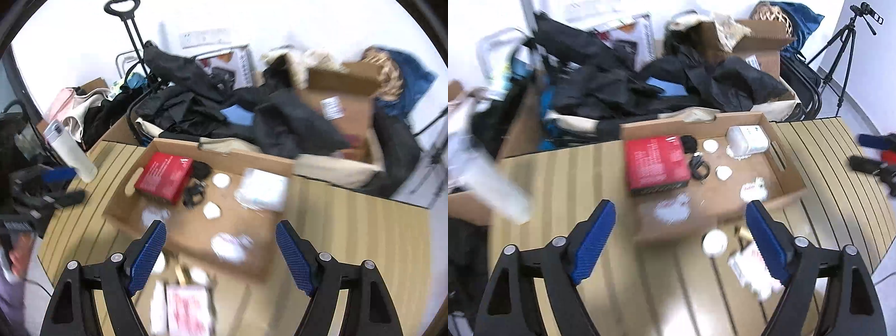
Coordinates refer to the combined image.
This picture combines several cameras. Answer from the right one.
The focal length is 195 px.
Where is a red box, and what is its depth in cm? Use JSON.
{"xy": [655, 164], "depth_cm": 34.0}
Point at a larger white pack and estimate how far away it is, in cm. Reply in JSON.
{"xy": [747, 140], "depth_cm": 38.2}
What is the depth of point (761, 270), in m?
0.254
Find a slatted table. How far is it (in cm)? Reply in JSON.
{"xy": [561, 175], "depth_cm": 34.9}
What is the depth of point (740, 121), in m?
0.408
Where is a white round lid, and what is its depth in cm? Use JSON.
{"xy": [714, 242], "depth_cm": 28.4}
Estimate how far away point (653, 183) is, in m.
0.319
